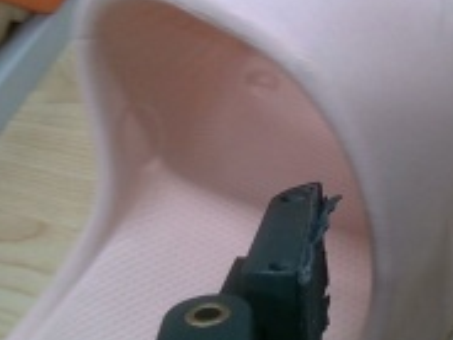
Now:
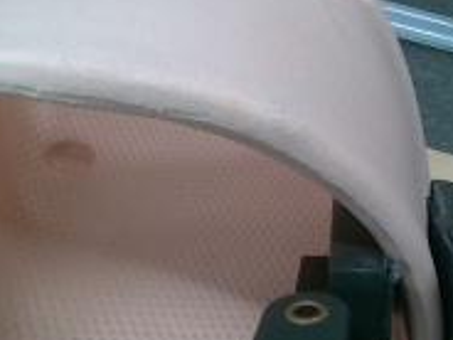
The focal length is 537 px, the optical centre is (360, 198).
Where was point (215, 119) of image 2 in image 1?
moved
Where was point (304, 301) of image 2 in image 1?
on the gripper
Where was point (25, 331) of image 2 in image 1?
out of view
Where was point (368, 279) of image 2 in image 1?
on the gripper
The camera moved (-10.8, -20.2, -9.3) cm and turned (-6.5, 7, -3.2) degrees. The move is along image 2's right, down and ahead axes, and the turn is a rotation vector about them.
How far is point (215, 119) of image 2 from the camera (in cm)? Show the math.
In image 1: it moved, so can't triangulate
Estimated depth ~ 6.9 cm
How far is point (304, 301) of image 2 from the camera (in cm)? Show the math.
In image 1: it moves with the camera, so can't triangulate
Estimated depth ~ 7.4 cm
